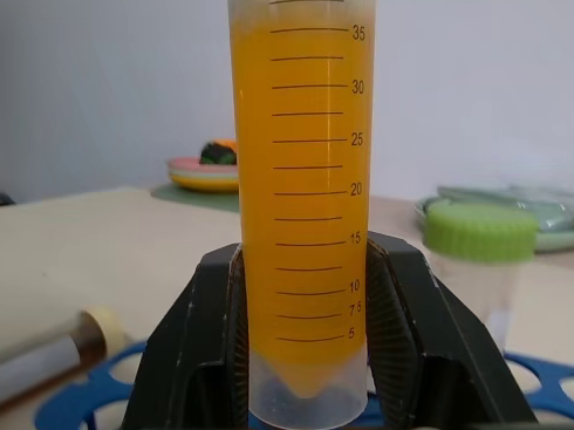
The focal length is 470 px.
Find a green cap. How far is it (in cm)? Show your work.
Location: (466, 231)
Edges: (425, 227), (535, 239)
Size in the image = √((535 - 425)² + (239 - 227)²) = 111 px
Physical size ≈ 3.4 cm
Depth = focal length × physical size / size in the image = 470 × 3.4 / 111 = 14.4 cm
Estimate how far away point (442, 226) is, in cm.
14.4
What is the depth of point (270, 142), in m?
0.087
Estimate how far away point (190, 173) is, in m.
0.697
